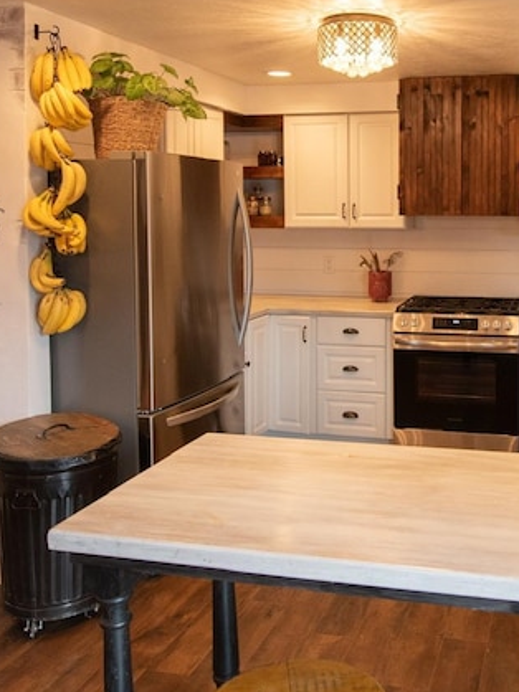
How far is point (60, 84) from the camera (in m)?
2.934
